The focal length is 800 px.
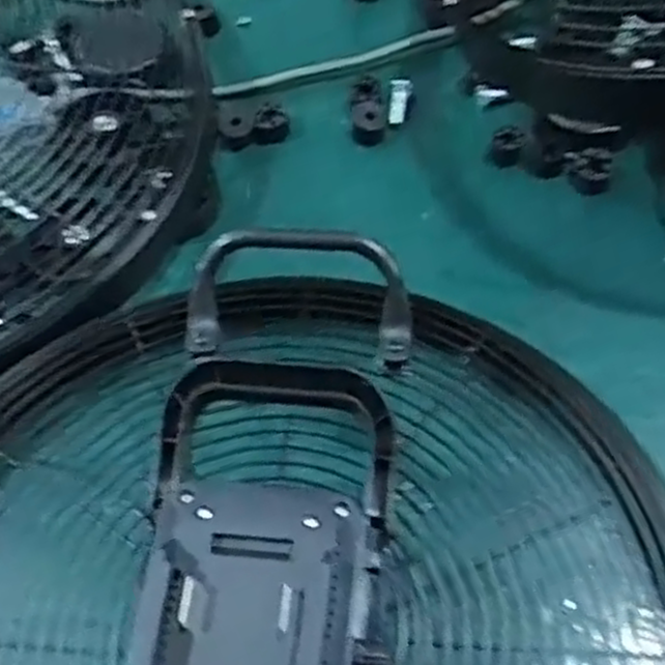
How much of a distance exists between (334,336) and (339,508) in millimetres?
115

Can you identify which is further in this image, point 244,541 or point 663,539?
point 663,539

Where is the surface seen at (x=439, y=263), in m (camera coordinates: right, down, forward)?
(0.072, -0.043, 0.541)

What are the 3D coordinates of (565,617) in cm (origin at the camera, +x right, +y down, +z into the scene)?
(12.7, 15.4, 40.8)

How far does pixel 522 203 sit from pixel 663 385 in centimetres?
16.5

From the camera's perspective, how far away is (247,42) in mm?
671

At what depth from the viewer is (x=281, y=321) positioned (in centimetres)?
44.9

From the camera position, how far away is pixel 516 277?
1.694 ft

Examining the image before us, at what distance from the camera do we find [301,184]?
0.590m

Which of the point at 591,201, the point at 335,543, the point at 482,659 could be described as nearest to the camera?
the point at 335,543

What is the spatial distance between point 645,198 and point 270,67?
0.290m

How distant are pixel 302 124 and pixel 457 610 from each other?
36.5 centimetres

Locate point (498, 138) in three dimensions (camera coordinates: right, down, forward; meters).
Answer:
(0.118, -0.132, 0.586)

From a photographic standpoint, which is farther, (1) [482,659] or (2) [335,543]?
(1) [482,659]

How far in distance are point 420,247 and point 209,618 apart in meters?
0.315

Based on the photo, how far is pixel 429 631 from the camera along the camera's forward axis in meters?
0.406

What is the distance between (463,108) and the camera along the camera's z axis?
0.606 m

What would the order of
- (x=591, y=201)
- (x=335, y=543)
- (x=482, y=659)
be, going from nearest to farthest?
(x=335, y=543), (x=482, y=659), (x=591, y=201)

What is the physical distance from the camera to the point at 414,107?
60.6 cm

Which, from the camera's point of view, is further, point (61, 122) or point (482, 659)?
point (61, 122)

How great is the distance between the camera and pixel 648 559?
1.376 feet

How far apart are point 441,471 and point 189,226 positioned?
0.238 m

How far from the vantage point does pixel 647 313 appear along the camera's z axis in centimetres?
50.4
